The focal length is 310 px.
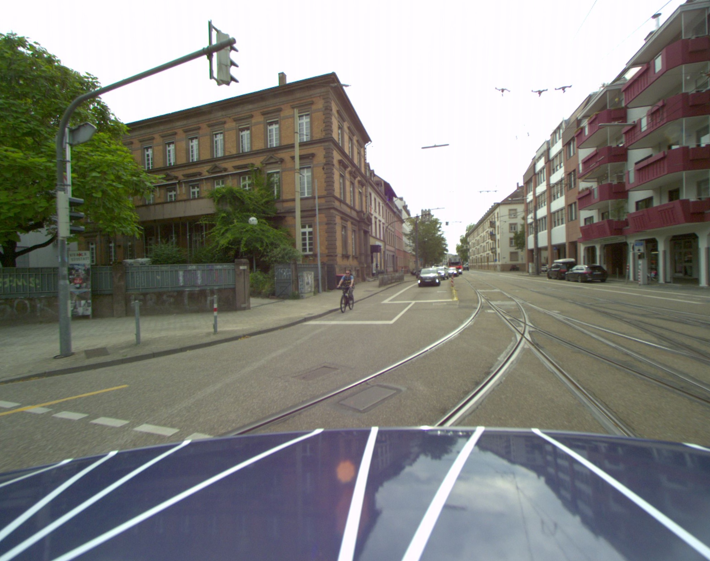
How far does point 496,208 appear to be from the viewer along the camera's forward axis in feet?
237

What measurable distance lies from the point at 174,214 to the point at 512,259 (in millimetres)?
64543

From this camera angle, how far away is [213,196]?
22350mm

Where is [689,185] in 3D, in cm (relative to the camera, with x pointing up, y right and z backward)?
(536, 1894, -1626)

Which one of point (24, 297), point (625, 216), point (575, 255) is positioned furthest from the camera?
point (575, 255)

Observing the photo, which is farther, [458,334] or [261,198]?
[261,198]

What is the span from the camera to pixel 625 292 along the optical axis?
1673 centimetres

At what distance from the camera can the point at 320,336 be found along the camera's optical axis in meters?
8.40

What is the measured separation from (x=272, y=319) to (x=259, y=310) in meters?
2.41

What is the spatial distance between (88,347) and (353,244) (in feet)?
69.8

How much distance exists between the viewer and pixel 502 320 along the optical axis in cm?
959

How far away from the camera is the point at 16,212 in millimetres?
8346

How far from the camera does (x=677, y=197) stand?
18.2 meters

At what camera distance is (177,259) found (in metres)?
23.2

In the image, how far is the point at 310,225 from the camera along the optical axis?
78.5 feet

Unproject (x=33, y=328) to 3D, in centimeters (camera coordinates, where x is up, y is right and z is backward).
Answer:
(-143, -968, -1021)

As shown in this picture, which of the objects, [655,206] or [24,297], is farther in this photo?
[655,206]

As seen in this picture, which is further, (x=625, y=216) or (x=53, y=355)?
(x=625, y=216)

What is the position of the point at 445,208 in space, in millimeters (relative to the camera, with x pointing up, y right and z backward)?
(8659, 11065, -36888)

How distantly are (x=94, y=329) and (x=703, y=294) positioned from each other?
2493 centimetres

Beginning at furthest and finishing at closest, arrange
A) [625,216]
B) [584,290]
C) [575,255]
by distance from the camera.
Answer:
[575,255], [625,216], [584,290]

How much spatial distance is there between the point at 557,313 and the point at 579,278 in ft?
59.6

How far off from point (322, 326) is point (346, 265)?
15791 mm
